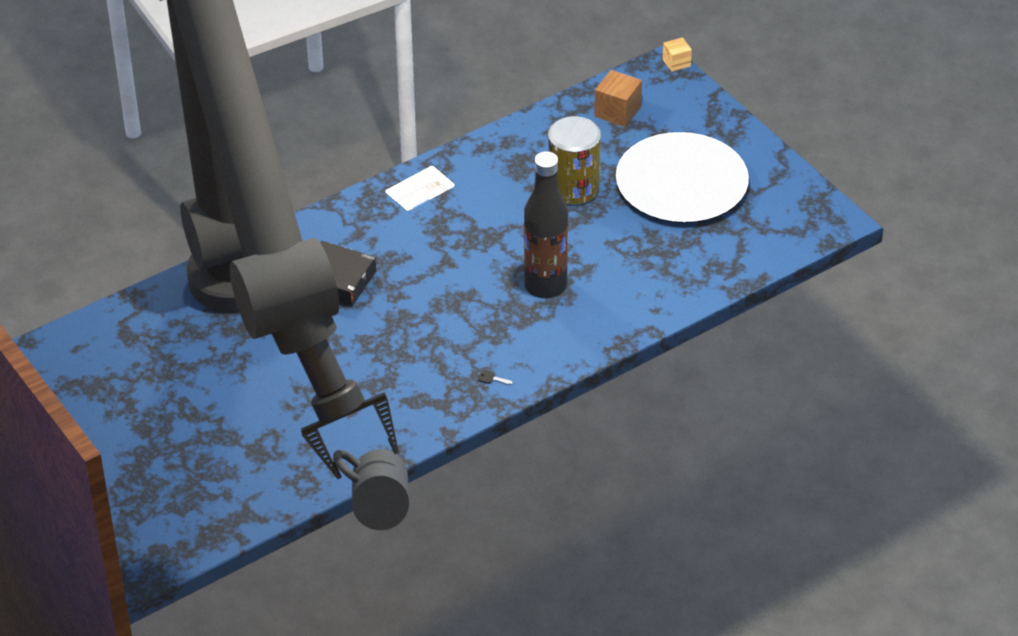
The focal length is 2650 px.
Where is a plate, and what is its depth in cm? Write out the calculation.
Pixel: (681, 176)
Edge pixels: (616, 176), (747, 176)
Size in the image = 747 - 616 = 131 px
True size ~ 18.9 cm
Depth = focal length * true size / size in the image = 2650 * 18.9 / 131 = 382.3 cm
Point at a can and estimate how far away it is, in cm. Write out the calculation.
Pixel: (576, 158)
Edge pixels: (574, 117), (574, 204)
Size in the image = 204 - 117 = 87 px
True size ~ 12.6 cm
Depth = focal length * true size / size in the image = 2650 * 12.6 / 87 = 383.8 cm
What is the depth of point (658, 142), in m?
3.875
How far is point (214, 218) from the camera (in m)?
3.567
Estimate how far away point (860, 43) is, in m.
5.109
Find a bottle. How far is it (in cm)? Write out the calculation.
Pixel: (545, 232)
Edge pixels: (524, 225), (567, 225)
Size in the image = 567 - 524 = 43 px
True size ~ 5.8 cm
Depth = focal length * true size / size in the image = 2650 * 5.8 / 43 = 357.4 cm
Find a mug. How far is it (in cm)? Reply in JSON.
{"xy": [376, 487], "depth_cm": 315.7}
